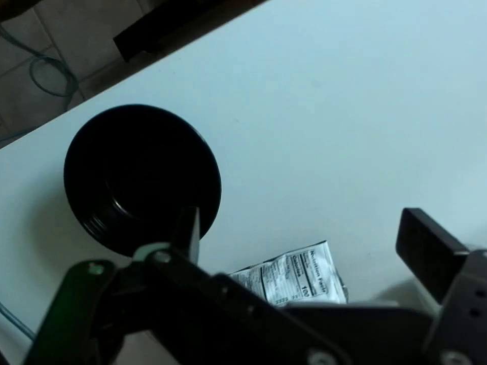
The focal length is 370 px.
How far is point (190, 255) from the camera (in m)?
0.130
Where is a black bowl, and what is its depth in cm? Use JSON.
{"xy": [140, 170], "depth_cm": 46.5}
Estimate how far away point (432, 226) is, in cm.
13.8
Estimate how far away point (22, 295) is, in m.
0.538
